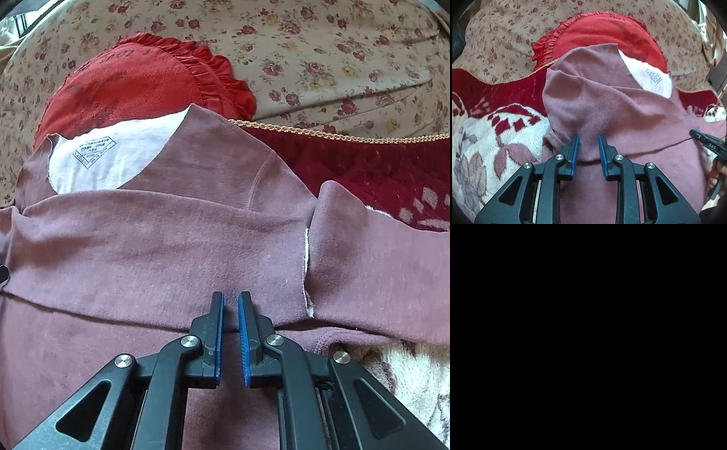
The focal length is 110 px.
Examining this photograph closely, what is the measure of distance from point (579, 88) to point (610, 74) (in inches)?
2.57

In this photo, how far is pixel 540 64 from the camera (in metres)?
0.230

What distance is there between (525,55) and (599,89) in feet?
0.952

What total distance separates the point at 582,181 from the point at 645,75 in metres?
0.215

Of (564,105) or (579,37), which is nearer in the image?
(564,105)

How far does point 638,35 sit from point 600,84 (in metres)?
0.198

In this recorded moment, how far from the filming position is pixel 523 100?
18.4 centimetres

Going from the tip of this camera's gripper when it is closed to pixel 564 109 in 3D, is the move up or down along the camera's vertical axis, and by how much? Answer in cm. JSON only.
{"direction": "up", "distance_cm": 3.9}

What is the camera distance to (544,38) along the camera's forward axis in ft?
0.722

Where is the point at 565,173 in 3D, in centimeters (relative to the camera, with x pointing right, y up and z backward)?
(-1.7, -4.3, -6.6)

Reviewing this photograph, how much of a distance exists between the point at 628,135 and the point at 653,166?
3.35 inches

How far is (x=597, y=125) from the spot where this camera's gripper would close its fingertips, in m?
0.023

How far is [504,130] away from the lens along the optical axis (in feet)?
0.436

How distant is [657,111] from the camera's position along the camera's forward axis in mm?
180

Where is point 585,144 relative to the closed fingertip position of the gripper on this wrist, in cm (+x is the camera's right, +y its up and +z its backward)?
(-0.3, -0.3, 0.5)

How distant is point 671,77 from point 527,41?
0.461 metres

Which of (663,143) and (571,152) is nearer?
(571,152)

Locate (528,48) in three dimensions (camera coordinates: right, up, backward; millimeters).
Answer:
(-191, 203, -253)

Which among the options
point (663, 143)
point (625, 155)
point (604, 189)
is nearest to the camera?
point (604, 189)

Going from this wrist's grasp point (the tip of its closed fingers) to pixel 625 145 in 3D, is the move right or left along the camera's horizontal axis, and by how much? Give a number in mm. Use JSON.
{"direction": "right", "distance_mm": 52}

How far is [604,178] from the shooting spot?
108 mm

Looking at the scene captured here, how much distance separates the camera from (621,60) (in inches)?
7.08

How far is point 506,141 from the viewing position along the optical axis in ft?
0.401

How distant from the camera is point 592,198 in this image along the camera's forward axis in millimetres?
91

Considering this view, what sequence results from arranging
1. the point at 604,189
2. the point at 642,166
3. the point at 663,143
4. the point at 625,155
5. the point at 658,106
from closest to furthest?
the point at 642,166 → the point at 604,189 → the point at 625,155 → the point at 663,143 → the point at 658,106

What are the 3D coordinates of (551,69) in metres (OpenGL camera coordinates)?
(-0.064, 0.077, -0.167)
